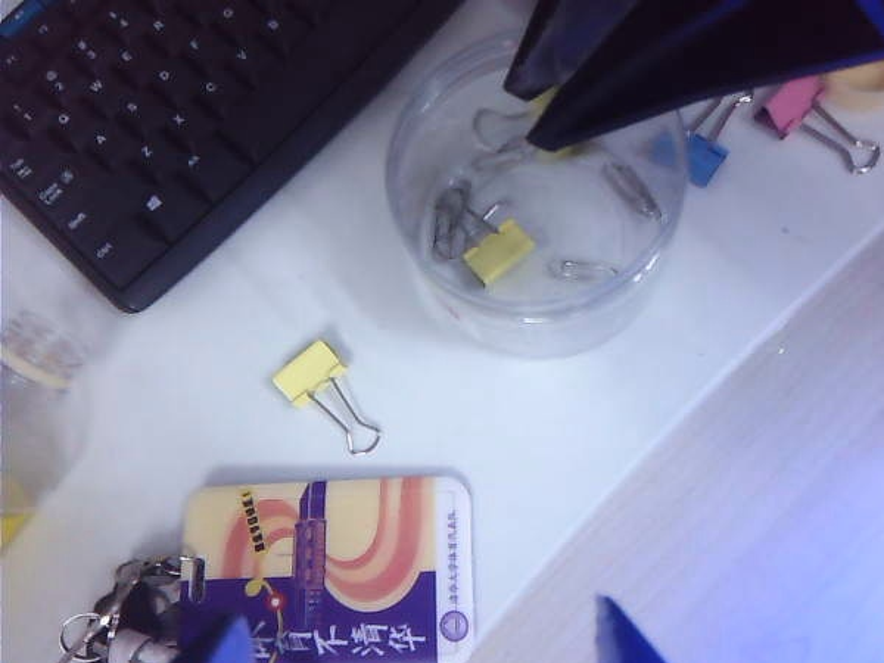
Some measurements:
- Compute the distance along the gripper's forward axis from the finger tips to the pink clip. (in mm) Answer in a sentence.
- The remaining forward travel before the fingers are even with the pink clip is 219 millimeters.
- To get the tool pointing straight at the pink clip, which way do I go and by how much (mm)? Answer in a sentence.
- For the TCP to aim directly at the pink clip, the required in-plane correction is 129 millimeters to the right and 37 millimeters up.
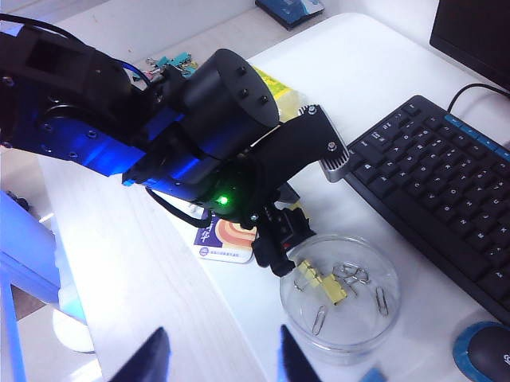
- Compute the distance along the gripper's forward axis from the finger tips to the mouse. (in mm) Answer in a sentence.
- The remaining forward travel before the fingers are even with the mouse is 118 millimeters.
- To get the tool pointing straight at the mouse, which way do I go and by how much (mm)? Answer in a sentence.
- For the TCP to aim directly at the mouse, the required in-plane correction is 180 millimeters to the right and 170 millimeters down.
